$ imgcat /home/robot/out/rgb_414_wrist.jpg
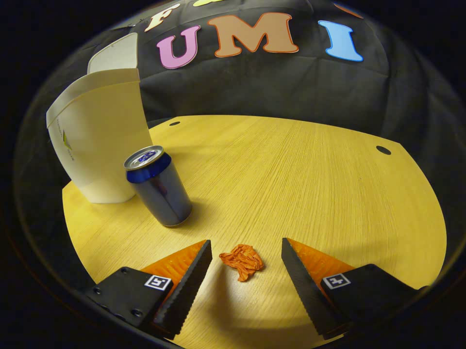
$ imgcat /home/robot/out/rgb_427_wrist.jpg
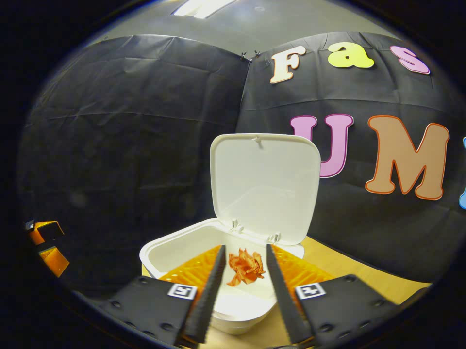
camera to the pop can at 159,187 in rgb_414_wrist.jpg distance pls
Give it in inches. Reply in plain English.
I'd estimate 6.3 inches.
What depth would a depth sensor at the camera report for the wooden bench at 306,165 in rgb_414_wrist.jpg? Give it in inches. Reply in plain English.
It's 11.4 inches away.
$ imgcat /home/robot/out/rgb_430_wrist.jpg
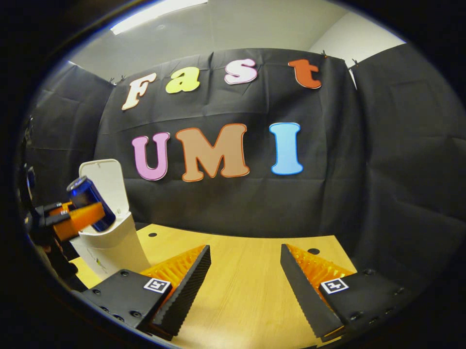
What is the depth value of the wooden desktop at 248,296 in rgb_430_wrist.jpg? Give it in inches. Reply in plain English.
About 13.0 inches.
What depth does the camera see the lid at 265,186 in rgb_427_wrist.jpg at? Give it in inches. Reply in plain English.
It's about 9.5 inches away.
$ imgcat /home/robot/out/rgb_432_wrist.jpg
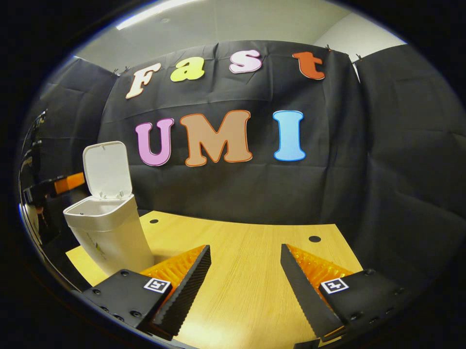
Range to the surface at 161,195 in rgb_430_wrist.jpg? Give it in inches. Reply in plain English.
The surface at 161,195 in rgb_430_wrist.jpg sits about 32.9 inches away.
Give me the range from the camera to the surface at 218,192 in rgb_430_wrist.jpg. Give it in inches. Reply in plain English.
Somewhere near 31.2 inches.
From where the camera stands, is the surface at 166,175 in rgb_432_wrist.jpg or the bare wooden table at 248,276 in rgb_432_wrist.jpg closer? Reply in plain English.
The closer one is the bare wooden table at 248,276 in rgb_432_wrist.jpg.
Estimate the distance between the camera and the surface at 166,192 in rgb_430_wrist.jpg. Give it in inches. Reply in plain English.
The depth is 32.7 inches.
